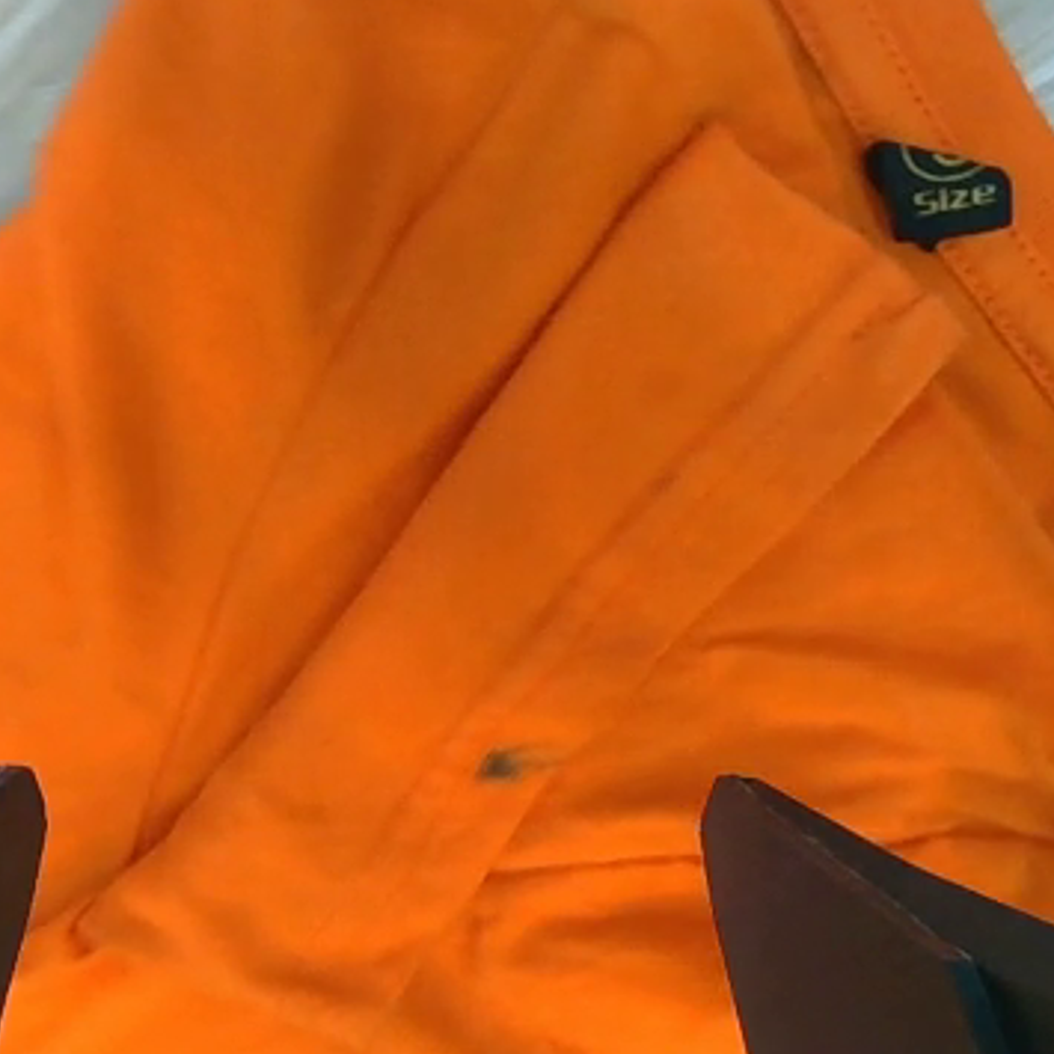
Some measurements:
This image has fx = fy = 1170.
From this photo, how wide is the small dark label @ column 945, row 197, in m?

Approx. 0.017 m

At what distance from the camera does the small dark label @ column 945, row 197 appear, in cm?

Approx. 16.5 cm

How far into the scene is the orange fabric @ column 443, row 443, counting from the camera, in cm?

Approx. 19.9 cm

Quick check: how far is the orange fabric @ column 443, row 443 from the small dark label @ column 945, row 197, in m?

Approx. 0.083 m

